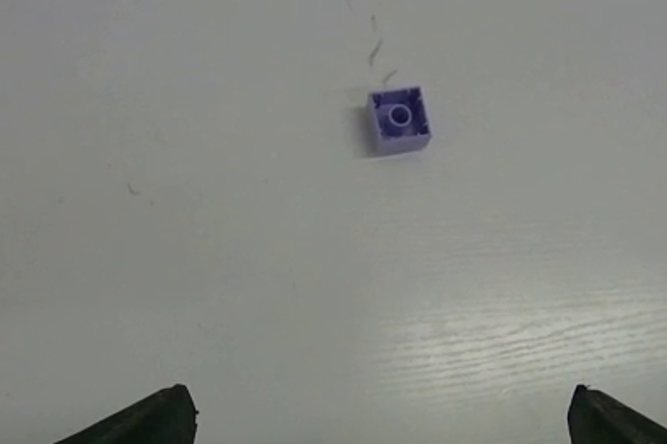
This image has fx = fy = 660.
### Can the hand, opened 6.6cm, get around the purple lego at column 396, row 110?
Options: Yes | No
Yes

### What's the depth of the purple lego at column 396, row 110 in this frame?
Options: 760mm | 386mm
386mm

